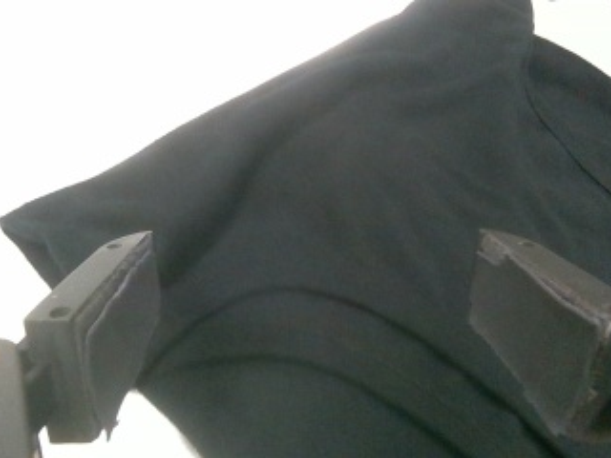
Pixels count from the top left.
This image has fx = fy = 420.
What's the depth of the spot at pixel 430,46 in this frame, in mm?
283
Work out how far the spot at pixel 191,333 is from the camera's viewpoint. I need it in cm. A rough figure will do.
16
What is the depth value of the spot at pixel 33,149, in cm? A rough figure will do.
18
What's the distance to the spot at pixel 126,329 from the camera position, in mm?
77
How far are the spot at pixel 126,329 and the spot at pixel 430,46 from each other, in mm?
276
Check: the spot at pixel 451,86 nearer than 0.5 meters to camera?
Yes
